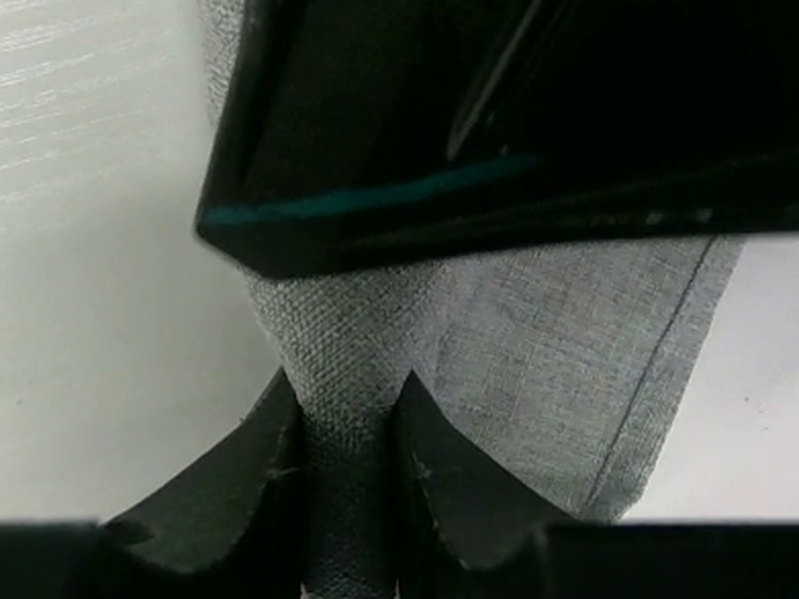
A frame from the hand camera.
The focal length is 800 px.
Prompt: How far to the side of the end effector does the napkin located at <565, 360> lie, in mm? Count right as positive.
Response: 49

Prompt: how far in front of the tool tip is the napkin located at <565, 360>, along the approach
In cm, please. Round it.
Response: 2

